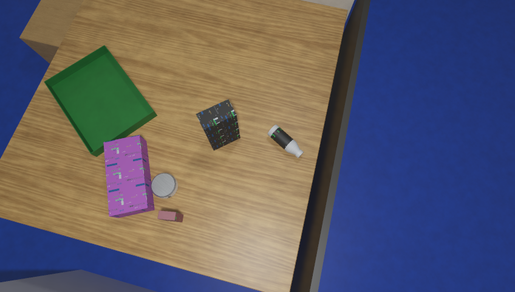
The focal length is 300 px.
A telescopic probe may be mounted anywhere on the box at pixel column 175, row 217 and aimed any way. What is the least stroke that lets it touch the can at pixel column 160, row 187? 49 mm
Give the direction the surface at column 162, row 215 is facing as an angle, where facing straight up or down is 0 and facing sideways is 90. 0 degrees
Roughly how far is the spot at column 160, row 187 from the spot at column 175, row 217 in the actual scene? 144 mm
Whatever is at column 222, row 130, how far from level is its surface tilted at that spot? 90 degrees
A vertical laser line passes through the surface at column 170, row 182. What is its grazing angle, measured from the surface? 89 degrees
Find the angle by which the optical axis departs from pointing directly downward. 17 degrees
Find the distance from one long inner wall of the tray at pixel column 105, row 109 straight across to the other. 252 mm
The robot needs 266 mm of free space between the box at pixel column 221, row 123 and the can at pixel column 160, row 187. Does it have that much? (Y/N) N
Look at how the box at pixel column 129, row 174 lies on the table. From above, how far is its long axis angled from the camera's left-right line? 77 degrees
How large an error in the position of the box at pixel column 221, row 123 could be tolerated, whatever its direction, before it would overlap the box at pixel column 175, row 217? 242 mm
